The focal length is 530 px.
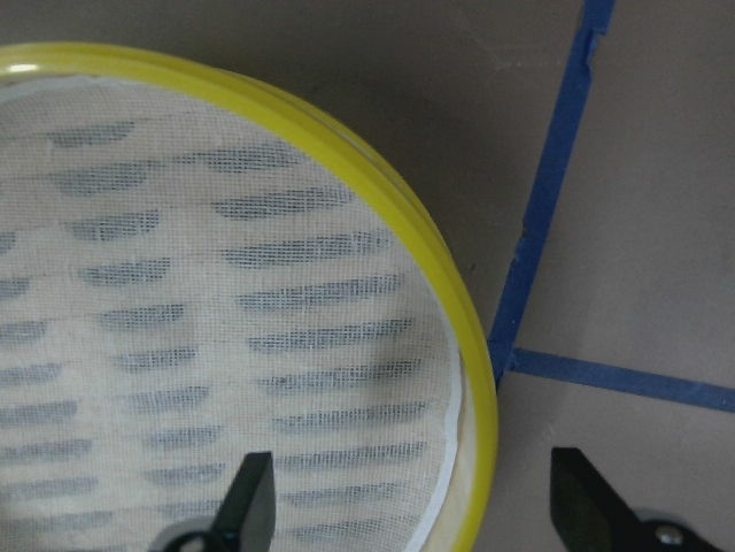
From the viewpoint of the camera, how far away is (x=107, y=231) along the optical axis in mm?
171

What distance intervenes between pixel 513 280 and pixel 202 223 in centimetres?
11.1

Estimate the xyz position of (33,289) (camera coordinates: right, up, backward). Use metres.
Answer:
(-0.115, -0.006, -0.178)

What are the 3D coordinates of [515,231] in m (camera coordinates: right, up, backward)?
(0.051, 0.015, -0.191)

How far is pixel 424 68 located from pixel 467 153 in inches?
1.25

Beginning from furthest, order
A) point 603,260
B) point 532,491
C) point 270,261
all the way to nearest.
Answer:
point 532,491
point 603,260
point 270,261

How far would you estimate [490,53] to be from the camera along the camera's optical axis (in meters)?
0.174

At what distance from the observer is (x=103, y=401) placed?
191 millimetres

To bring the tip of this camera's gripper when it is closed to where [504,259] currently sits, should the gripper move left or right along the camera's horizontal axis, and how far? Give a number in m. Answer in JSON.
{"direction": "right", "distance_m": 0.037}

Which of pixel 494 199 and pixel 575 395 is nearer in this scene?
pixel 494 199

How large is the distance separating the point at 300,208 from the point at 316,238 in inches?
0.42

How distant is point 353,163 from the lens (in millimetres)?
136

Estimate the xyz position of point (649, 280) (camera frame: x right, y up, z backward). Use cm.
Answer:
(10.1, -0.3, -19.5)

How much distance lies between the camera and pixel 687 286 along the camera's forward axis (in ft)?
0.642

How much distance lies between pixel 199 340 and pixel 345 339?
0.051 metres

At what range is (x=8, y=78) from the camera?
0.141 metres

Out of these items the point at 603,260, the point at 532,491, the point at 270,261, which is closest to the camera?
the point at 270,261

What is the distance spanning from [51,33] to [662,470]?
282 millimetres

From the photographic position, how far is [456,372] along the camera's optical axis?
172 mm

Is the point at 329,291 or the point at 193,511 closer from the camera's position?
the point at 329,291

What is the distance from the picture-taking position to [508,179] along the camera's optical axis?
0.186 meters

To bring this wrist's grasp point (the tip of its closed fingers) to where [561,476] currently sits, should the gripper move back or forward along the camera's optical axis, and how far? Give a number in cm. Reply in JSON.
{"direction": "back", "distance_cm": 1.9}

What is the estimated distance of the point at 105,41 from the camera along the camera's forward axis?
0.580 ft

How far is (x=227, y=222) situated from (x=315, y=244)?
1.13 inches

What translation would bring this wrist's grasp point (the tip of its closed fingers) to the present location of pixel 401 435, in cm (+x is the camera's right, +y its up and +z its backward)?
(-0.1, 0.3, -2.7)

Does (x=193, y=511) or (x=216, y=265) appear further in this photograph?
(x=193, y=511)

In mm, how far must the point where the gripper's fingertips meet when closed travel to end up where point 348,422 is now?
35
